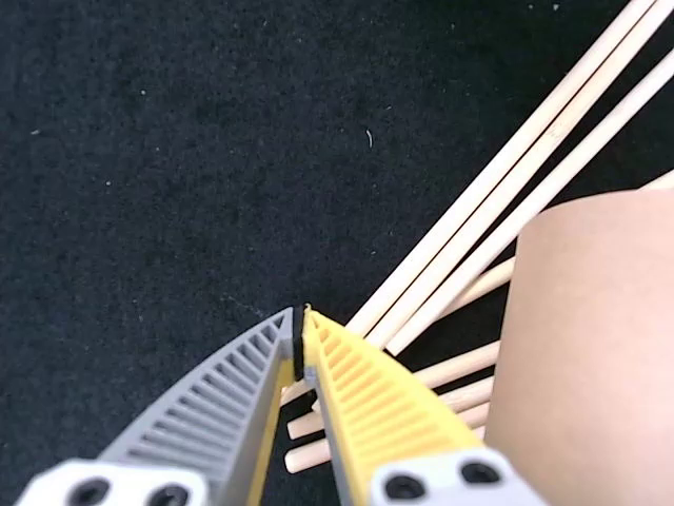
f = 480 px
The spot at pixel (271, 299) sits 135mm from the camera.
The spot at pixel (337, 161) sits 139mm from the camera.
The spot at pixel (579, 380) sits 87mm from the camera.
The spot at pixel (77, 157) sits 134mm from the camera.
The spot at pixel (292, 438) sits 131mm from the camera.
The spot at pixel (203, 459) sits 79mm from the camera.
